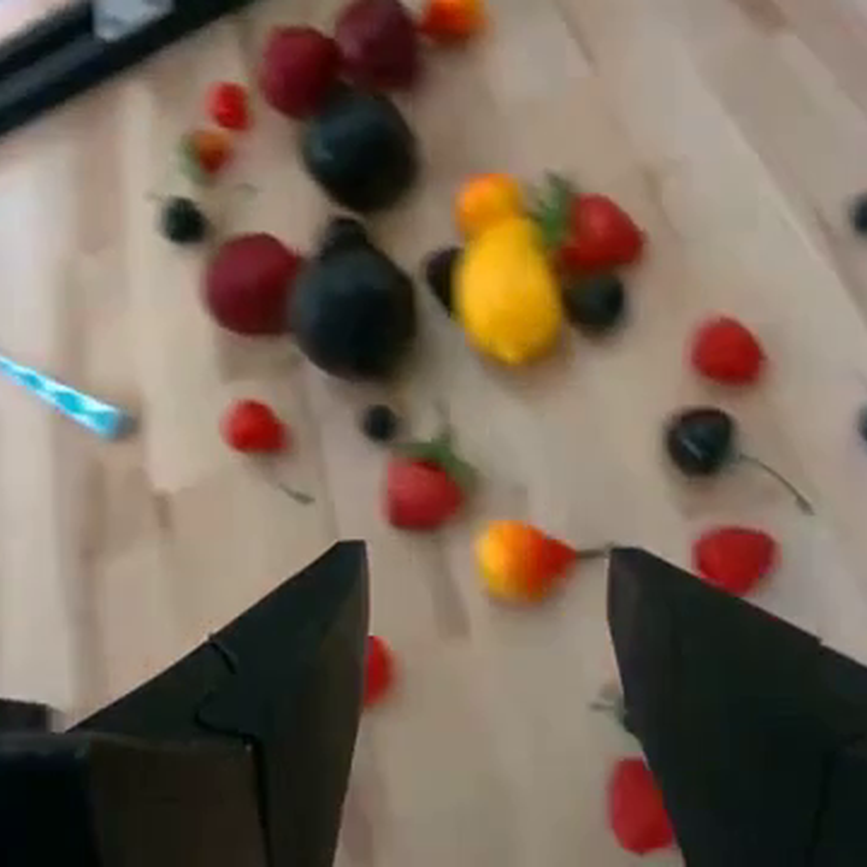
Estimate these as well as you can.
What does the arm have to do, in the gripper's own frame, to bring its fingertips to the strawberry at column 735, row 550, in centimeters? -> It's 9.3 centimeters right, 6.5 centimeters down and 13.0 centimeters forward.
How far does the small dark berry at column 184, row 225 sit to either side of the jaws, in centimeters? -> Something like 13.6 centimeters left.
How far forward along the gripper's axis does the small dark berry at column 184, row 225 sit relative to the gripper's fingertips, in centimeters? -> Approx. 33.2 centimeters.
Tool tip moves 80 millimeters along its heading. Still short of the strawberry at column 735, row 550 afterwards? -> Yes
